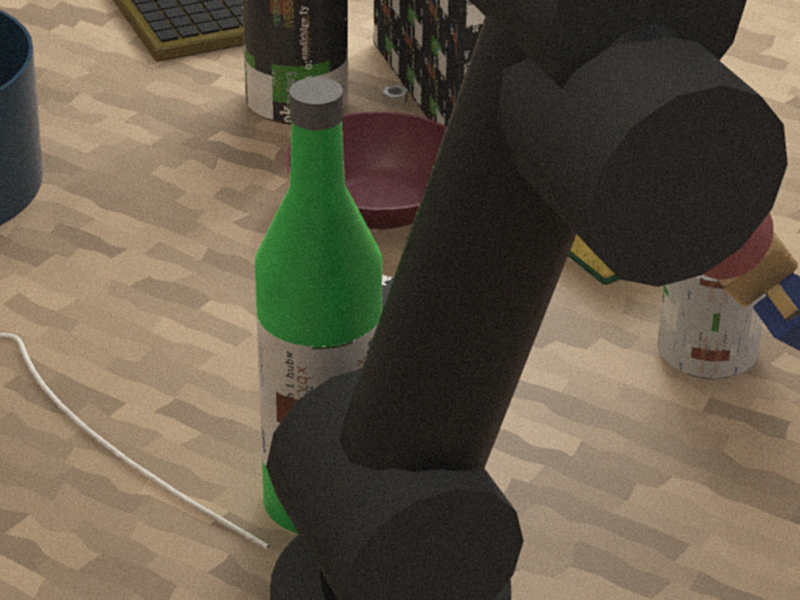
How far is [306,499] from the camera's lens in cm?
111.9

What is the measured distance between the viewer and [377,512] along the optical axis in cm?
107.0

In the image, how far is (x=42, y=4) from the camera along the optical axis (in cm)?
185.1

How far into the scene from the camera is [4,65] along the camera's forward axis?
161.6cm

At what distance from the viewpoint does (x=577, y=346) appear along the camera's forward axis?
4.683ft

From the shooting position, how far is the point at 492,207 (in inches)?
39.86

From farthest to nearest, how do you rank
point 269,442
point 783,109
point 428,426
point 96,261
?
point 783,109 → point 96,261 → point 269,442 → point 428,426

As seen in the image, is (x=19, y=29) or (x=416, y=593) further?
(x=19, y=29)

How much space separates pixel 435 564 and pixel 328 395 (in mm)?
118

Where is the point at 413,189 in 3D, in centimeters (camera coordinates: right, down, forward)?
(1.1, -8.8, 158.9)

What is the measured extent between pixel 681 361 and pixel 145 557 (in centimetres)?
40.3

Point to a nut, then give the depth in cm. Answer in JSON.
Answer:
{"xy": [395, 96], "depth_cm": 169.8}

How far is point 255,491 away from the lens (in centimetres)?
129.4

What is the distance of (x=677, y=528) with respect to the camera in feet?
4.168

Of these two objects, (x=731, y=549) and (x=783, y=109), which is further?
(x=783, y=109)

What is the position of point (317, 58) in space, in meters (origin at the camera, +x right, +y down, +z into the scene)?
(-0.068, -0.199, 1.639)

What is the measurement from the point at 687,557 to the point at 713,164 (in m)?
0.382

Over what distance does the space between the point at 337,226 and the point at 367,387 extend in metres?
0.108
